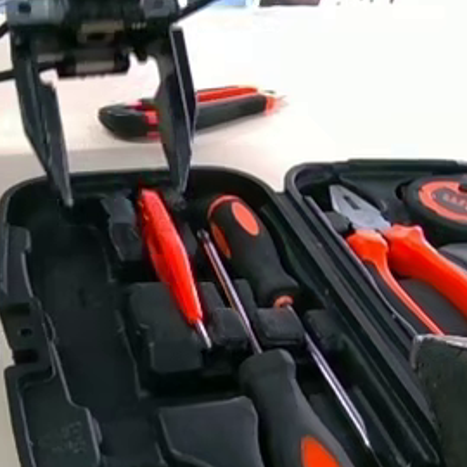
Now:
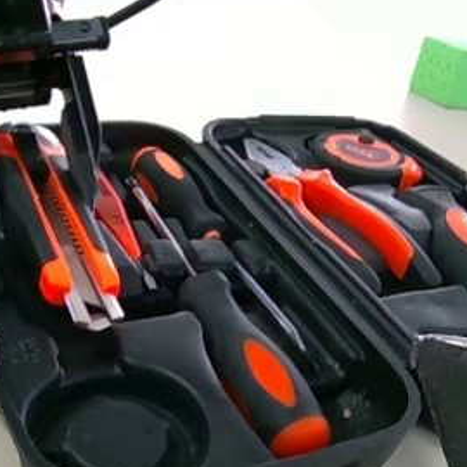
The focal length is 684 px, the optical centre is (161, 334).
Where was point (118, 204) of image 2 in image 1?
[185, 262]
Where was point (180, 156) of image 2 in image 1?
[259, 207]
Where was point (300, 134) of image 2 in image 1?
[392, 180]
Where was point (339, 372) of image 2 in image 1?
out of view
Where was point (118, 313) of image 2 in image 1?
moved
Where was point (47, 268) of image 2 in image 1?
moved
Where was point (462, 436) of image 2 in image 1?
on the gripper
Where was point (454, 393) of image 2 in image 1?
on the gripper
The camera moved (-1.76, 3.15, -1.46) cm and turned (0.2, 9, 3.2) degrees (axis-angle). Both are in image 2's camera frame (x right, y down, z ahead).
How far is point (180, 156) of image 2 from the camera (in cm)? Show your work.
In image 1: (259, 207)
Lens distortion: small
Corrected for the turn = (259, 207) rotated by (-0.2, -9, -3.2) degrees = (144, 208)
Disparity in y = 208 - 156 = 52 px
Pixels from centre = 208 - 334 = -126 px
Depth = (focal length * move down - pixels from centre * move ahead) / disparity = (684 * 3.15 - (-126) * (-1.46)) / 52 = (2154.6 - 183.96) / 52 = 1970.64 / 52 = 37.9 cm
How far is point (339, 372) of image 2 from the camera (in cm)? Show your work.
In image 1: out of view, so can't triangulate
Depth ~ 25.7 cm
